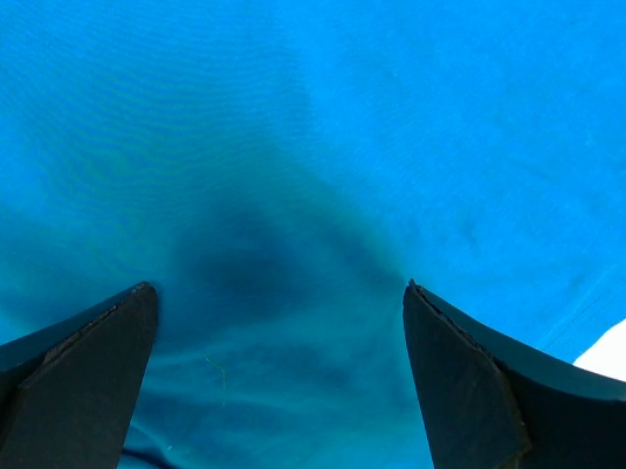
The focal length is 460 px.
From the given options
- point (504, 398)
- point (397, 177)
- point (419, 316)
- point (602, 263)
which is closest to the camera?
point (504, 398)

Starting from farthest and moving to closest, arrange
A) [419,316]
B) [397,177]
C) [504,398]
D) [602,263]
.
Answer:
[602,263], [397,177], [419,316], [504,398]

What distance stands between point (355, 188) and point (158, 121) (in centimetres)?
6.7

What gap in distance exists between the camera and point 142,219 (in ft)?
0.48

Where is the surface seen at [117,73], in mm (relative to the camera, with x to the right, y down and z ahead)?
(-59, -49, 137)

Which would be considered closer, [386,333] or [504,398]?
[504,398]

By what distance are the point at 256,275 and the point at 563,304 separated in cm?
12.1

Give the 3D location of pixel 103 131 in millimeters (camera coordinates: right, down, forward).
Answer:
(-65, -32, 140)

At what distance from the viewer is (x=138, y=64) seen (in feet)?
0.45

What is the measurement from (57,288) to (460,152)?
14.3 cm

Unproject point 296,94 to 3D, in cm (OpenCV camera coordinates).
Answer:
(-0.5, -4.5, 14.7)

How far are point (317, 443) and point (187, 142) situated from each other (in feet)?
0.40

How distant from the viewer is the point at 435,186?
0.531 ft

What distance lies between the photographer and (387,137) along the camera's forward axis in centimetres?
15.5

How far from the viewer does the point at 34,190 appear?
14.0cm

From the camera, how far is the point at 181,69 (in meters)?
0.14

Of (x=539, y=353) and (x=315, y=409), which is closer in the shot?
(x=539, y=353)

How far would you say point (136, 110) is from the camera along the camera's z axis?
0.14 m

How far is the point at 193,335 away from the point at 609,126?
0.549 feet

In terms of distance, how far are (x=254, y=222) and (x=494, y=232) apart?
0.09 m

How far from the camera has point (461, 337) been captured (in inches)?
3.91

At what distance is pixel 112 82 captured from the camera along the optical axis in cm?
13.8

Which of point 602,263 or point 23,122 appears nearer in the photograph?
point 23,122
